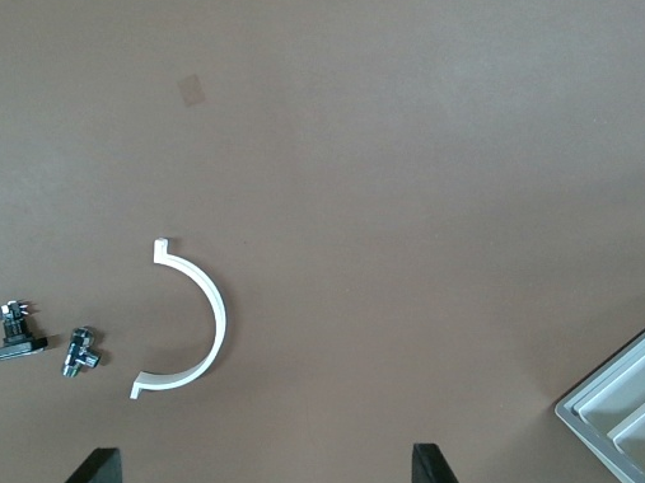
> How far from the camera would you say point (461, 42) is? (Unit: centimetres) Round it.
around 54 cm
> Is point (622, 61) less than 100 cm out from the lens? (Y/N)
Y
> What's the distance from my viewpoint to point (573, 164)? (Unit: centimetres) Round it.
around 56 cm
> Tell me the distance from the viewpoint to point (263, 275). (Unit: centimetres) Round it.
around 57 cm
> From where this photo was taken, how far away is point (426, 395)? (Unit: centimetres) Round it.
around 59 cm
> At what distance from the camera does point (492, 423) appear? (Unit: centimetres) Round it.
around 60 cm
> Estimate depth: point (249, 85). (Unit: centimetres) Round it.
around 54 cm
